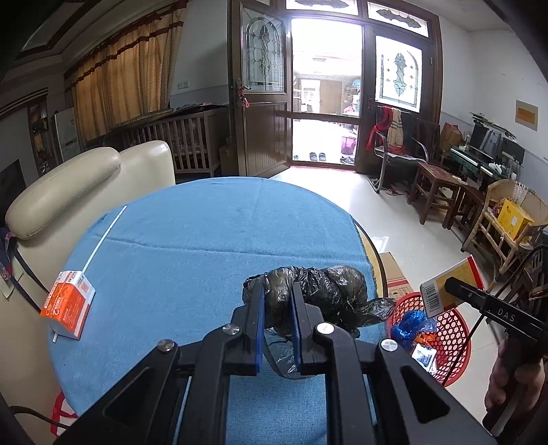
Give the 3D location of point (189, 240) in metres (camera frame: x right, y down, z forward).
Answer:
(-0.205, 0.012, 0.483)

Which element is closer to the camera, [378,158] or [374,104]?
[374,104]

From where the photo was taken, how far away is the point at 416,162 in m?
1.67

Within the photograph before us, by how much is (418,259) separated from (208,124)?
220.4 centimetres

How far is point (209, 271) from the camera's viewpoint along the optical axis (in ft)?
1.32

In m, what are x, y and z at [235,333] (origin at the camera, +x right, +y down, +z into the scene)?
(-0.014, 0.037, 0.073)

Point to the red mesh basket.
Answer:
[449, 332]

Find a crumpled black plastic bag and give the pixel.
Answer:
(329,291)

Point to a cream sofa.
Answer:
(82, 181)

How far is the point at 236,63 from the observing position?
131.9 cm

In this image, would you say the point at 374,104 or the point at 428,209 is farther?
the point at 374,104

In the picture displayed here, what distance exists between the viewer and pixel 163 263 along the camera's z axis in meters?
0.42

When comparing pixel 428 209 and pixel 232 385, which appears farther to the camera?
pixel 428 209

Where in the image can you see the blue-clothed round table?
(192, 240)

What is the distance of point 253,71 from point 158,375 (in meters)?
2.15

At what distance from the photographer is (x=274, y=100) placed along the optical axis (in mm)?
1907

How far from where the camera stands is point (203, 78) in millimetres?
1995

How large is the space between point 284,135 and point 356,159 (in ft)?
3.31

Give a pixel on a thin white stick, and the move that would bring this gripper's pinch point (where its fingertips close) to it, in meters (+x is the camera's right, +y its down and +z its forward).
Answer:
(103, 238), offset (-0.517, -0.024, 0.357)

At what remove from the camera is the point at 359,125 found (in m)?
2.21

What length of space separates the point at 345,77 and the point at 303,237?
2653 millimetres

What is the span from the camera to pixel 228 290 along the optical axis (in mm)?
366
